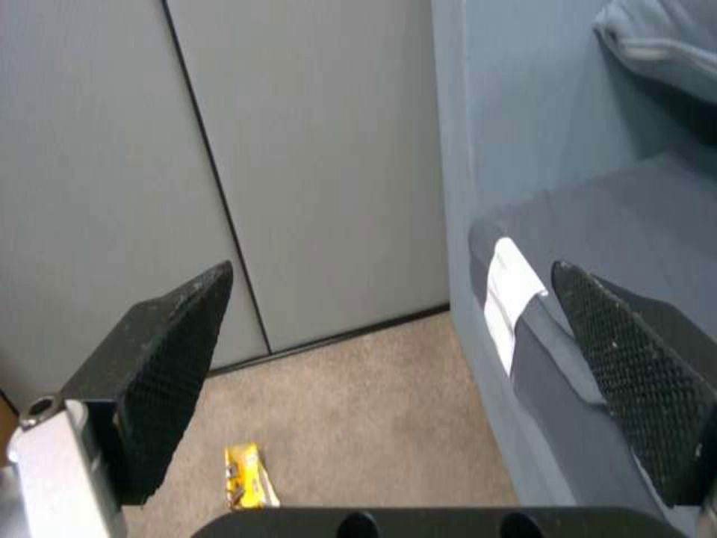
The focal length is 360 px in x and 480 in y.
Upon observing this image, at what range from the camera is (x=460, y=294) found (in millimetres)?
687

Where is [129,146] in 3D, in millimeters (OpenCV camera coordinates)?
(-389, -154, 610)

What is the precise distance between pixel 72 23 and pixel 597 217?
2.422 ft

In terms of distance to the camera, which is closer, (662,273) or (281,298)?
(662,273)

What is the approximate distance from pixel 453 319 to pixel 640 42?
46.6 cm

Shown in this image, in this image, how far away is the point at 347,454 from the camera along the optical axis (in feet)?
2.082

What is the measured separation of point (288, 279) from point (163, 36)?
0.378 metres

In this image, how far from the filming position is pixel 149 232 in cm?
67.7

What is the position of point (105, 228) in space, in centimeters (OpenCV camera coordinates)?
(-46.9, -5.4, 66.5)

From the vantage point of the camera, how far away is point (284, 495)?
605mm

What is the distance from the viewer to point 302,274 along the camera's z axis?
0.747m

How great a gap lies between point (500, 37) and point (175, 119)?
0.502 metres

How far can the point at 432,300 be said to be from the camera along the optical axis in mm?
809

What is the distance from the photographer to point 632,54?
43.6 centimetres

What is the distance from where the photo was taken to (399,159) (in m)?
0.665

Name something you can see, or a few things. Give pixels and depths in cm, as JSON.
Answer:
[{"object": "yellow wrapper", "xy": [249, 486], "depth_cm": 60.9}]

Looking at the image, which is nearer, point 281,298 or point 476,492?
point 476,492

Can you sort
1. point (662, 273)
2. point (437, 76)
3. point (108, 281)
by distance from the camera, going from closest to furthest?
point (662, 273)
point (437, 76)
point (108, 281)
